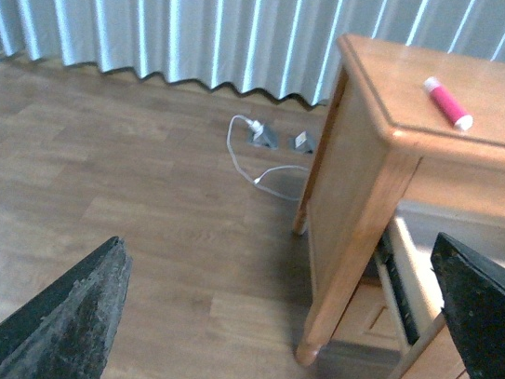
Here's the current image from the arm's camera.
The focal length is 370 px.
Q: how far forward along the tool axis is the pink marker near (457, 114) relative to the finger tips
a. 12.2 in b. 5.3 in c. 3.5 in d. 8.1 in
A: a
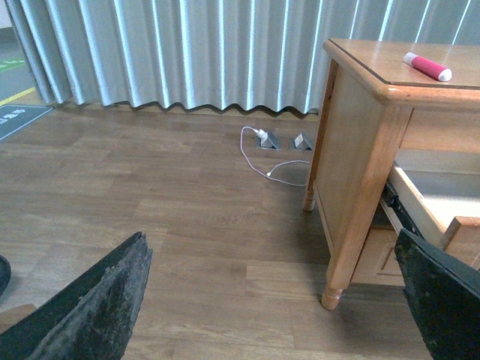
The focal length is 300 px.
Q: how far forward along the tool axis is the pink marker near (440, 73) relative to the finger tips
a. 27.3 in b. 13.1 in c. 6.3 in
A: b
